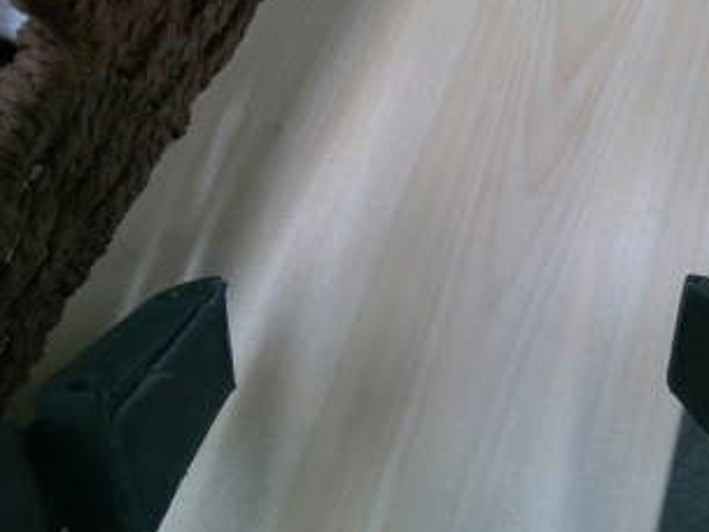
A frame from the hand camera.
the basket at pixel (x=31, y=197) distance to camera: 10.0 cm
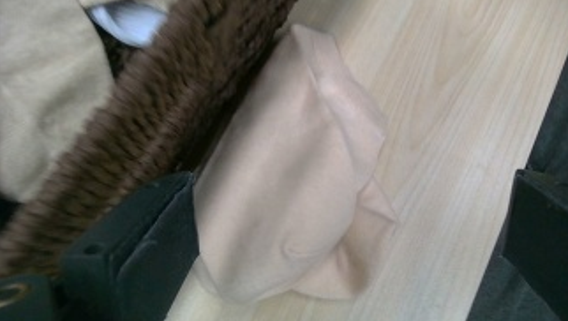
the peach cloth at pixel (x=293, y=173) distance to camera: 20.3 cm
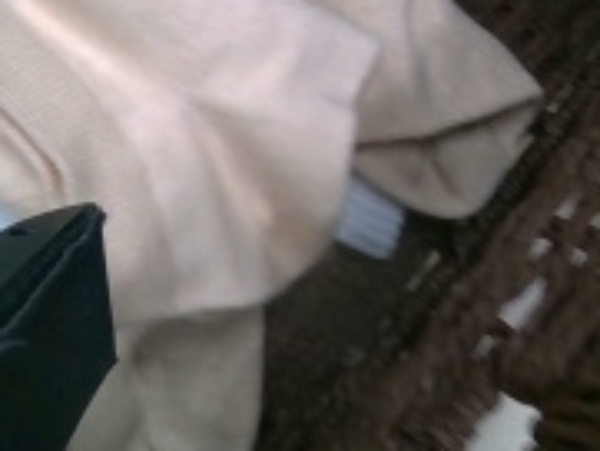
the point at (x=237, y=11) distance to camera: 16.1 cm
